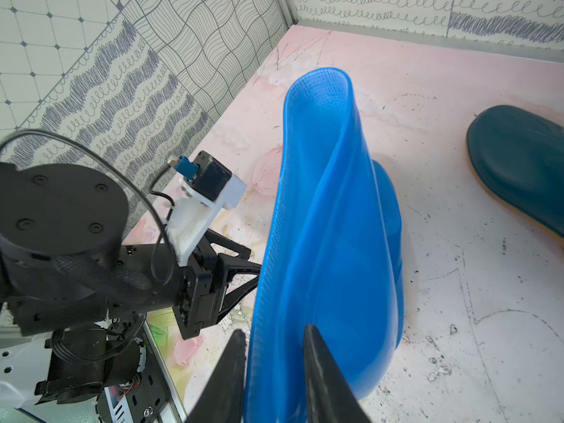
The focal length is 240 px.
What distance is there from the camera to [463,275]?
11.73 inches

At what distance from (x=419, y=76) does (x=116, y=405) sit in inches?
29.26

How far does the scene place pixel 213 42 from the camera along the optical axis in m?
0.523

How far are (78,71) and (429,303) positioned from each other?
642 mm

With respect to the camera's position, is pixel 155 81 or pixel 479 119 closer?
pixel 479 119

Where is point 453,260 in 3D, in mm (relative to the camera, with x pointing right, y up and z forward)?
(213, -57, 307)

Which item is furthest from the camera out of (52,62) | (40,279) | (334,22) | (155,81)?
(334,22)

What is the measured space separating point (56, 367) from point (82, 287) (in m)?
0.287

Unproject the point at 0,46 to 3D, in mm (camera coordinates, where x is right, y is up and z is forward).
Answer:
(-417, 228, 326)

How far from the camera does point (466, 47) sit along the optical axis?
0.406m

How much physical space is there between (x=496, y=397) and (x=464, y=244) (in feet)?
0.489

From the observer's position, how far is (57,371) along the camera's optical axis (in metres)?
0.296

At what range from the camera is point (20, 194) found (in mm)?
120

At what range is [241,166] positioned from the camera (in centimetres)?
50.3

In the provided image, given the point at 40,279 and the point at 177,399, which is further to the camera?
the point at 177,399

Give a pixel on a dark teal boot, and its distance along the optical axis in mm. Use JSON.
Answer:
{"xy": [540, 171], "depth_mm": 265}

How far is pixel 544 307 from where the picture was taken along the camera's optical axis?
0.866 feet

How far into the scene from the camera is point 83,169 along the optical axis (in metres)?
0.146
